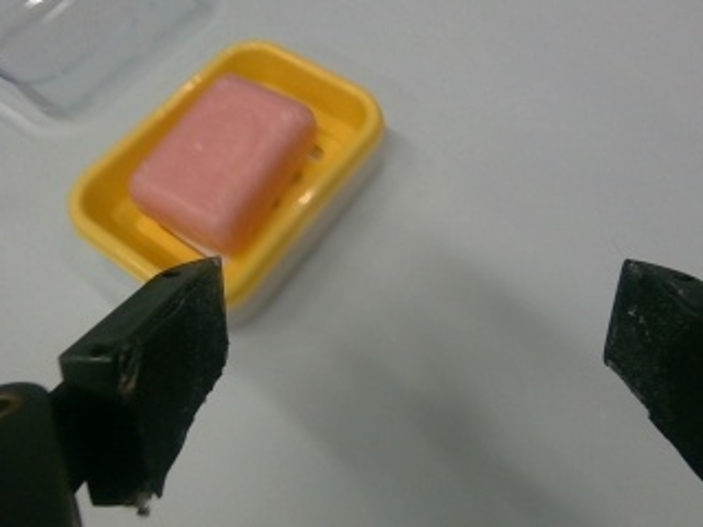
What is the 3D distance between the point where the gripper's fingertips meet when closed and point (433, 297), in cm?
10.9

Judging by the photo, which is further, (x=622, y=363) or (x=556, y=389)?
(x=556, y=389)

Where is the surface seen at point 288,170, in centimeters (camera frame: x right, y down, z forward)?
(-2.7, -4.1, 21.0)

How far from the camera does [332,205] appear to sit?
0.697ft

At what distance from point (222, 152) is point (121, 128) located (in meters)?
0.098

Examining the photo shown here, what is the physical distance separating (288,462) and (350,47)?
9.19 inches

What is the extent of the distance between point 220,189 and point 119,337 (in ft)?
0.453

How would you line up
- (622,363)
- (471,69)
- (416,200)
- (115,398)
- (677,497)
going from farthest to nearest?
(471,69) → (416,200) → (677,497) → (622,363) → (115,398)

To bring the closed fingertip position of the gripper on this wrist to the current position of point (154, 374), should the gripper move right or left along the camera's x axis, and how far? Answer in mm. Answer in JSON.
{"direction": "left", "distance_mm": 41}

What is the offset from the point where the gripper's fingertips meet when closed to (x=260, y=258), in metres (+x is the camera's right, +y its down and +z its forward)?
(-0.048, -0.009, 0.076)

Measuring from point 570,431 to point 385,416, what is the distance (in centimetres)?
7.6

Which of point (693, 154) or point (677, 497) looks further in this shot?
point (693, 154)

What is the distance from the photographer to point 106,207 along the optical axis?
21.5cm

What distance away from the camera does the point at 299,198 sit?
0.653 feet

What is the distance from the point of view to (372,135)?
214mm

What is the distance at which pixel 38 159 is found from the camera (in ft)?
0.845

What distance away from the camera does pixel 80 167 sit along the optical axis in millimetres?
255

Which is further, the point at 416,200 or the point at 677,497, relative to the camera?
the point at 416,200

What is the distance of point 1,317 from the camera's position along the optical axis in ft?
0.721

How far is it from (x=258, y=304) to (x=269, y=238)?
1.25 inches

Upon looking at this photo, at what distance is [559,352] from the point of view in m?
0.205

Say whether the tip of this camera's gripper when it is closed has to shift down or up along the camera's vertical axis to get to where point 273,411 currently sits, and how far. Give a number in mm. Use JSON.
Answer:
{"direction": "down", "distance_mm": 55}

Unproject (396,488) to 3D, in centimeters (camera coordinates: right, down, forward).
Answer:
(1.8, 8.7, 18.5)

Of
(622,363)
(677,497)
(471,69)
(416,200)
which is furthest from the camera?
(471,69)

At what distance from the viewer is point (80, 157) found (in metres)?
0.257

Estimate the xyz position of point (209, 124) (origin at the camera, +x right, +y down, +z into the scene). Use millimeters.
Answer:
(-62, -61, 212)

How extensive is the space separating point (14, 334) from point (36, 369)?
0.021 meters
